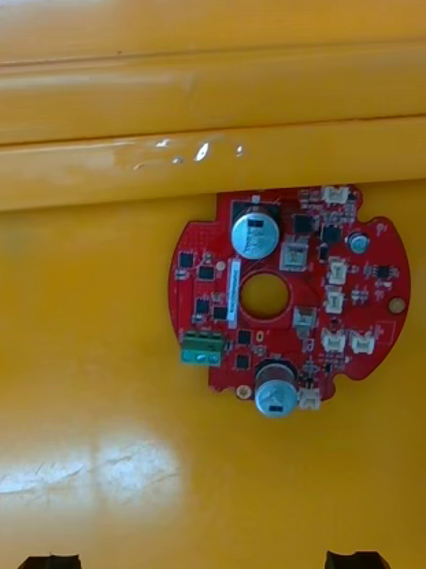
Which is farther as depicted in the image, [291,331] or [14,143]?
[291,331]

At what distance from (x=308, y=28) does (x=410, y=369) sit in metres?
0.141

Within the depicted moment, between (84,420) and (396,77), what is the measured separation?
17.4 centimetres

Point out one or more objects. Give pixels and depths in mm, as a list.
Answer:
- board [288,299]: 211 mm

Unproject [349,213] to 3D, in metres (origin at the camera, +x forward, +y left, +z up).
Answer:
(0.199, -0.050, 0.026)

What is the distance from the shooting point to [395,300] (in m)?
0.209

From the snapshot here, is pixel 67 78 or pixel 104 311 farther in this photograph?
pixel 104 311

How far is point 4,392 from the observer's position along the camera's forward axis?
0.719ft

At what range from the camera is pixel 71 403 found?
0.223 metres

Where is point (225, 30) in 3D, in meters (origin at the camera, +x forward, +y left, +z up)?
(0.183, -0.004, 0.084)

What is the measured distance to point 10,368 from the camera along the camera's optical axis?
0.708 ft

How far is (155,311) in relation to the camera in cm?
21.3

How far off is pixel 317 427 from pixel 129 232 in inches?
4.68

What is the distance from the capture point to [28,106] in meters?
0.127

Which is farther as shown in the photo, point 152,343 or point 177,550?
point 177,550

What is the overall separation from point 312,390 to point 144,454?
8.0cm

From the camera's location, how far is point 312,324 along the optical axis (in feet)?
0.692

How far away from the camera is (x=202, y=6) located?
0.180 m
